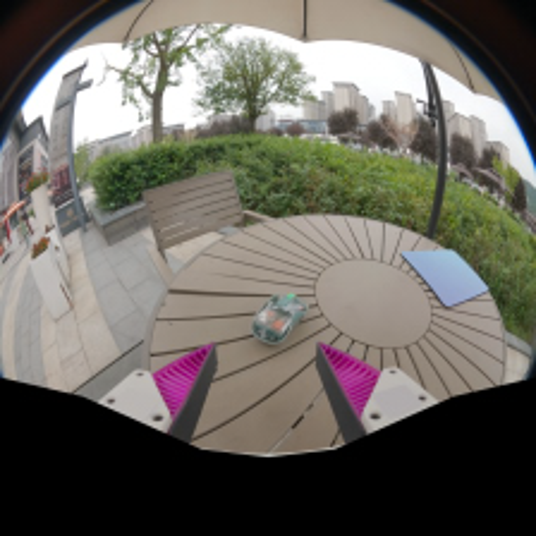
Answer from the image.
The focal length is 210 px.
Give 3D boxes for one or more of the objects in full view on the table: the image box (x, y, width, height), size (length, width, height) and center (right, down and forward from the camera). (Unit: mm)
- clear plastic container: [251, 294, 58, 51], [83, 51, 26], [17, 75, 300] mm

